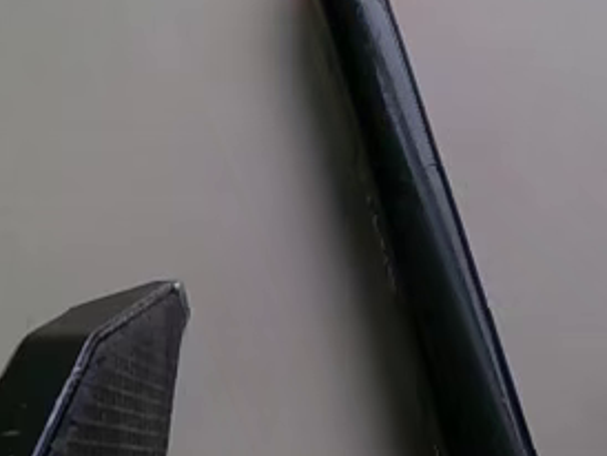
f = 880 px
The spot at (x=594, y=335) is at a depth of 106 millimetres.
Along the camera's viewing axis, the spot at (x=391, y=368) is 102 millimetres out.
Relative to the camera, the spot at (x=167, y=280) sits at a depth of 102 millimetres.
